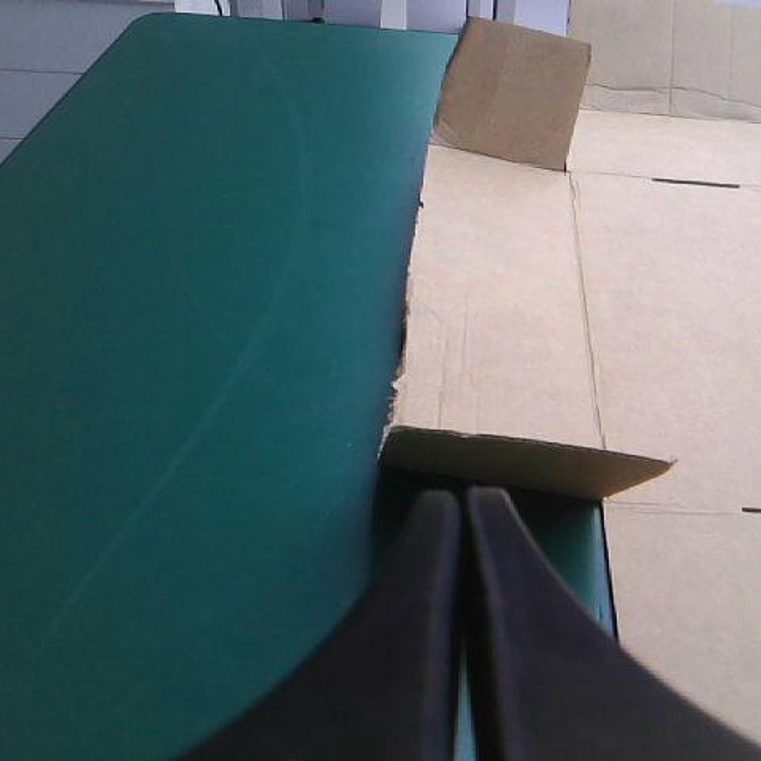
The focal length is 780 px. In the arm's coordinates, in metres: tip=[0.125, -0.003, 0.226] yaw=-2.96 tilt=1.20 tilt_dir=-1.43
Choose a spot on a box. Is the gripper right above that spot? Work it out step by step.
Box: pixel (717, 317)
Where the gripper would land: below the image
Error right in the image: about 0.167 m
Error up in the image: about 0.272 m
Image right, in the arm's axes = (cos(yaw), sin(yaw)) = (cos(-2.96), sin(-2.96)) = (-0.984, -0.181)
Image up, in the arm's axes = (-sin(yaw), cos(yaw)) = (0.181, -0.984)
Move = error right * image right + error up * image up = 0.167 * (-0.984, -0.181) + 0.272 * (0.181, -0.984) = (-0.115, -0.298) m
New position = tip + move = (0.125, -0.003) + (-0.115, -0.298) = (0.010, -0.301) m
Length of the move = sqrt((-0.115)^2 + (-0.298)^2) = 0.319 m
Lined up (within 0.02 m)? 0.319 >= 0.02, so no
